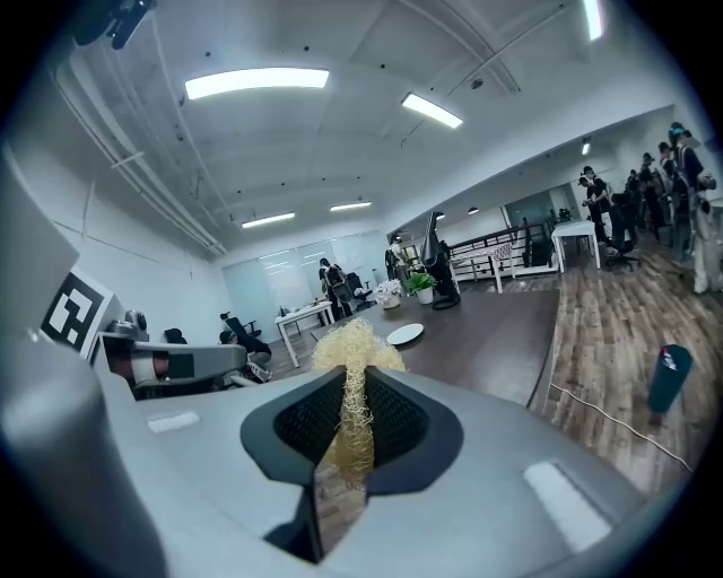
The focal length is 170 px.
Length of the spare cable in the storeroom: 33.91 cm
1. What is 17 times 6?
102
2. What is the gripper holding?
a yellowish, stringy mesh scrubber
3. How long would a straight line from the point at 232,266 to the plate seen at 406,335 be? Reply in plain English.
It comes to 5.02m.
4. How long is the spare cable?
33.91 cm
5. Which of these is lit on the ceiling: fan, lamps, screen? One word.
Lamps
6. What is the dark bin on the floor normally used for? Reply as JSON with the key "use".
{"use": "holding trash"}
